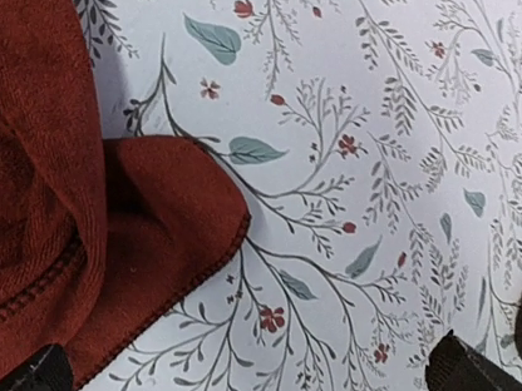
Operator: How far would my fingertips travel in a straight line to get to the towel located at column 33, row 232? I need it in millimeters.
Robot: 98 mm away.
